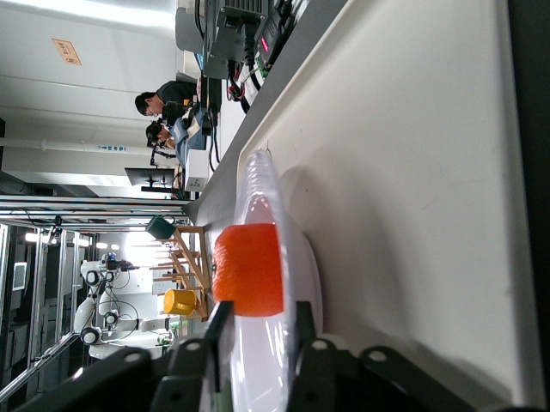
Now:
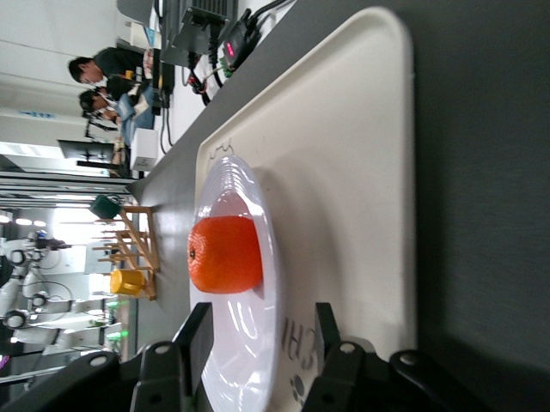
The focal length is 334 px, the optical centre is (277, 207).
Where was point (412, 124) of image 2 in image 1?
[510, 51]
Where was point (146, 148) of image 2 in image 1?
[198, 168]
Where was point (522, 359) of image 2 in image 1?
out of view
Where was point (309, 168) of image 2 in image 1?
[353, 155]
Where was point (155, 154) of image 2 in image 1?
[207, 173]
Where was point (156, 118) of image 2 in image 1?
[207, 138]
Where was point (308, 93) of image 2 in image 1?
[348, 61]
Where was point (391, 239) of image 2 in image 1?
[483, 240]
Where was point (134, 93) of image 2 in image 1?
[186, 116]
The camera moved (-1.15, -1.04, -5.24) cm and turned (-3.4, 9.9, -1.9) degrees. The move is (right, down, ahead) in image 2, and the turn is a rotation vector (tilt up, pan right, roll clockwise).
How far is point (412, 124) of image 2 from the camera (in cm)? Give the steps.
Same point in image 1: (510, 51)
Lens distortion: small
Without the rotation = (510, 51) rotated by (3.4, -9.9, 1.9) degrees = (442, 49)
Disparity in y = 49 − 124 = -75 px
Pixels from centre = 49 − 207 = -158 px
Depth = (focal length × move down − pixels from centre × move ahead) / disparity = (334 × (-1.04) − (-158) × (-5.24)) / (-75) = (-347.36 − 827.92) / (-75) = -1175.28 / (-75) = 15.7 cm
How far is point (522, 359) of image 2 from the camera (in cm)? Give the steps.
Same point in image 1: out of view, so can't triangulate
Depth ≈ 11.3 cm
